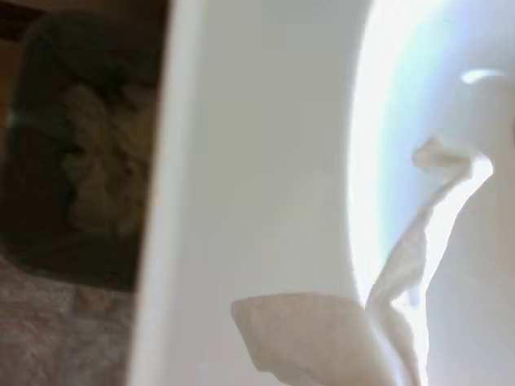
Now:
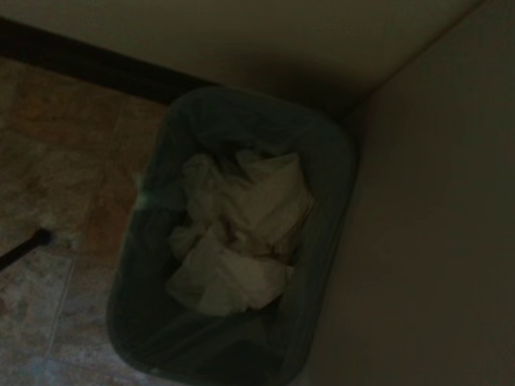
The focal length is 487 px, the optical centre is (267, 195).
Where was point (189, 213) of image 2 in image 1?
[79, 144]
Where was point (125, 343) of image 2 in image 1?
[8, 250]
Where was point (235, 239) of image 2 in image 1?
[131, 172]
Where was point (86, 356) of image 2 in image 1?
[6, 295]
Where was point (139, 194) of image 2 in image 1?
[11, 115]
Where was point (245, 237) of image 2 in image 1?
[138, 166]
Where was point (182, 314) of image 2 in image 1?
[76, 235]
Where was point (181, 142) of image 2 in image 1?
[54, 70]
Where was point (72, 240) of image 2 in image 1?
out of view
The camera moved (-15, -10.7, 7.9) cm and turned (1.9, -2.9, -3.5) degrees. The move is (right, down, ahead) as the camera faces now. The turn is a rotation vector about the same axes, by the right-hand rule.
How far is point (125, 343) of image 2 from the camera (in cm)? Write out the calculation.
Match in image 1: (8, 250)
Lens distortion: small
Corrected for the turn = (8, 250) rotated by (-1.9, 2.9, 3.5) degrees = (35, 250)
Shift in y = 250 − 343 = -93 px
Pixels from centre = 250 − 195 = 55 px
Depth = (focal length × move down − pixels from centre × move ahead) ÷ shift = (487 × (-10.7) − 55 × 7.9) ÷ (-93) = (-5210.9 − 434.5) ÷ (-93) = -5645.4 ÷ (-93) = 60.7 cm
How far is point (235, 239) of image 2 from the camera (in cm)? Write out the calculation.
Match in image 1: (131, 172)
Lens distortion: small
Corrected for the turn = (131, 172) rotated by (-1.9, 2.9, 3.5) degrees = (159, 181)
Shift in x = 159 − 235 = -76 px
Pixels from centre = 159 − 267 = -108 px
Depth = (focal length × move right − pixels from centre × move ahead) ÷ shift = (487 × (-15) − (-108) × 7.9) ÷ (-76) = (-7305 − (-853.2)) ÷ (-76) = -6451.8 ÷ (-76) = 84.9 cm
